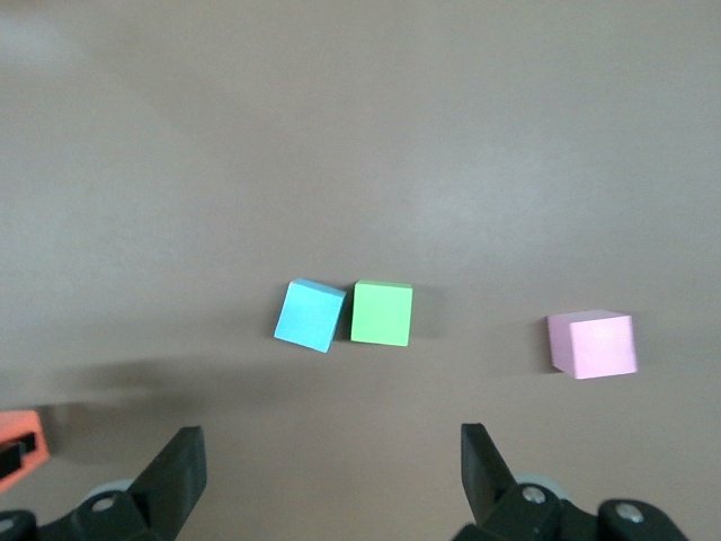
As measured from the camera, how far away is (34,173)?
519 millimetres

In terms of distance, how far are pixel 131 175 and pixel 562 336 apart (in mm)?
529

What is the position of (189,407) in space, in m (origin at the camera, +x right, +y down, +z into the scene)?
(-0.210, 0.164, 0.525)

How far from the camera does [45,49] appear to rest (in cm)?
51.3

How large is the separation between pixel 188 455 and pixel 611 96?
21.77 inches

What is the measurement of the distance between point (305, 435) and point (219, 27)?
49.2 cm

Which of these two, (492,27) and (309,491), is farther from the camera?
(309,491)

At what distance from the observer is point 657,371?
504 mm

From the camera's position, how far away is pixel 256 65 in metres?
0.505

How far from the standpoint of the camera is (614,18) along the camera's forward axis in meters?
0.487

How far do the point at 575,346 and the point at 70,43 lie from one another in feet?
2.191

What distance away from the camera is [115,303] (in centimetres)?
52.2

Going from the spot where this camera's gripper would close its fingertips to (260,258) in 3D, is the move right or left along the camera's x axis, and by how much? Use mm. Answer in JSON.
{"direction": "left", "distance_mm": 110}

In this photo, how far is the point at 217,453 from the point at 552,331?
42.3 cm

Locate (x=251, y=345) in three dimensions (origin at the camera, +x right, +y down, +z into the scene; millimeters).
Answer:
(-132, 87, 519)

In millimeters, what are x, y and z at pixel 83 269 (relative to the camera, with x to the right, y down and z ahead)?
(-337, -3, 522)

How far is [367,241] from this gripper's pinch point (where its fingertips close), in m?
0.358

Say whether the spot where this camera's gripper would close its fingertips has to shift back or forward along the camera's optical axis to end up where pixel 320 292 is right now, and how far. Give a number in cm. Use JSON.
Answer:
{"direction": "forward", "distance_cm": 28.9}

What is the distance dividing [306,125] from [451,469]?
440mm

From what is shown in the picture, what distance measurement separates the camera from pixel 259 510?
52.9 cm

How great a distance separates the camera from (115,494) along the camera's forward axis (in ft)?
0.355

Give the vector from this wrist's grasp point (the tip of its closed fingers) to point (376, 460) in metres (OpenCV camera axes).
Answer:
(0.027, 0.166, 0.357)

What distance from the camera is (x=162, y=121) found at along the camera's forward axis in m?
0.511
